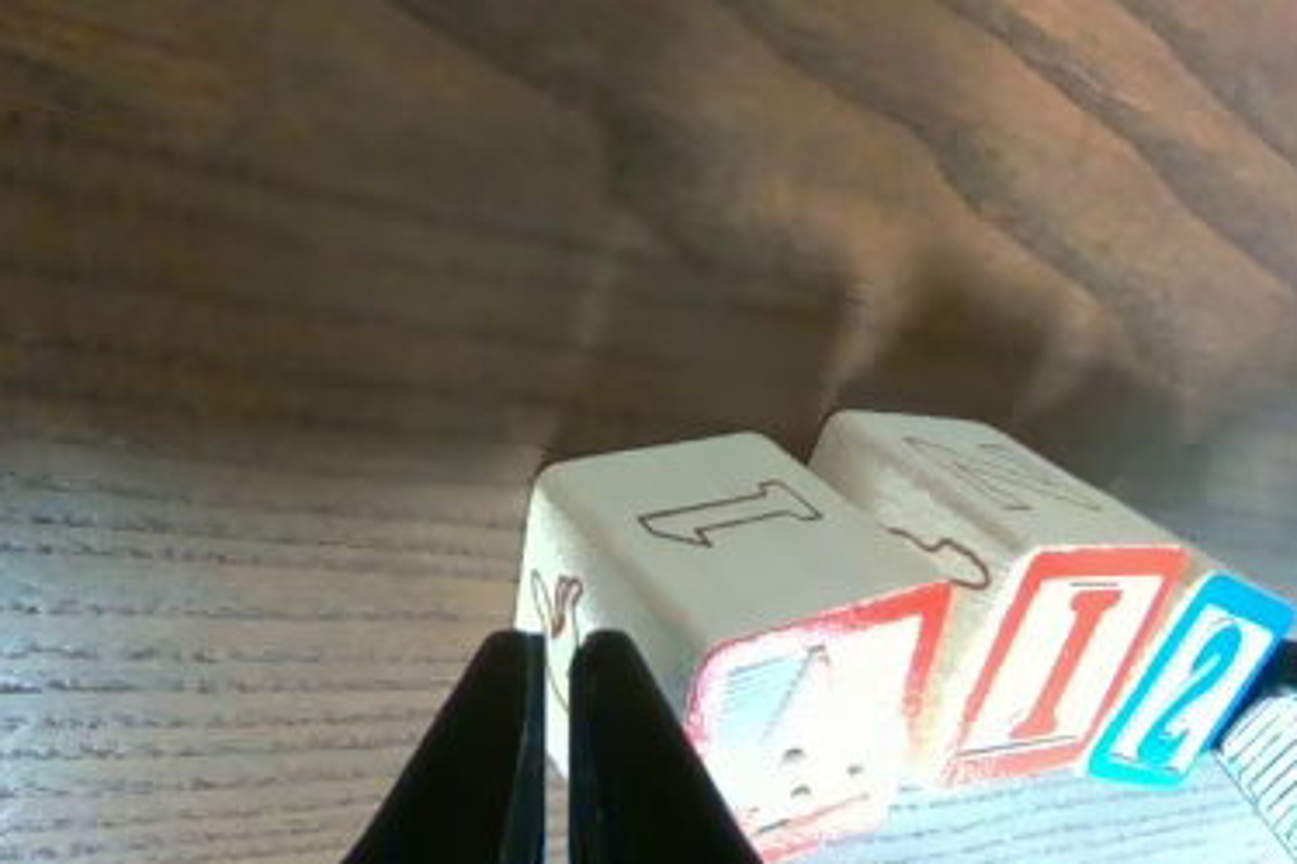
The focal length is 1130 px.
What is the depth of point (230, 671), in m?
0.11
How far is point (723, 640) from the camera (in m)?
0.09
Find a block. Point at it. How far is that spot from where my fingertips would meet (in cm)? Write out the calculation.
Where the fingertips would meet: pixel (540, 692), depth ≈ 9.5 cm
Block: pixel (698, 549), depth ≈ 10.3 cm
Forward = object depth - fingertip depth = 10.3 - 9.5 = 0.8 cm
Right of the fingertips ≈ 1.4 cm
Down from the fingertips ≈ -1.0 cm
Total distance = sqrt(forward^2 + right^2 + down^2) = sqrt(0.8^2 + 1.4^2 + (-1.0)^2) = 1.9 cm
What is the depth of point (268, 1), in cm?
8.6
